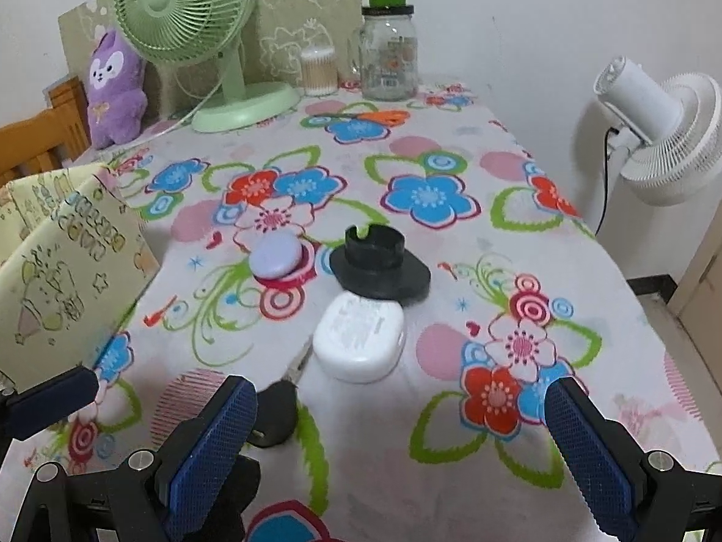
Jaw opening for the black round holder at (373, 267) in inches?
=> About 2.5in, judging by the image.
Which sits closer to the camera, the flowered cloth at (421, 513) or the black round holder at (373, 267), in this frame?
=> I'd say the flowered cloth.
